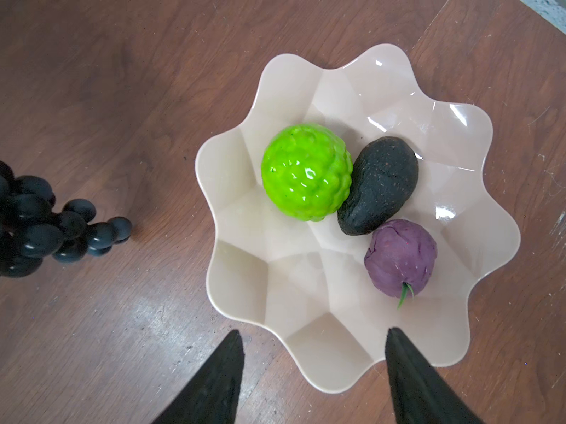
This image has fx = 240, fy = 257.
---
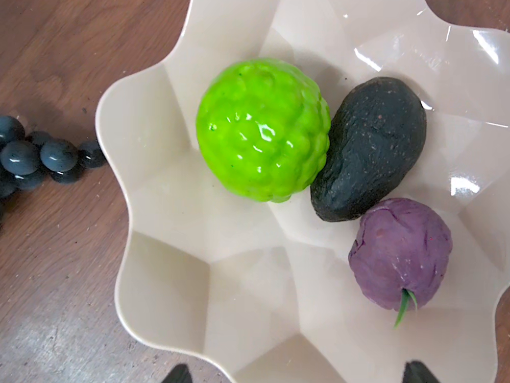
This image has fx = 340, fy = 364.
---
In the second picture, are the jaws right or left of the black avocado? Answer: left
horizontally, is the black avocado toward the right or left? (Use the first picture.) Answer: right
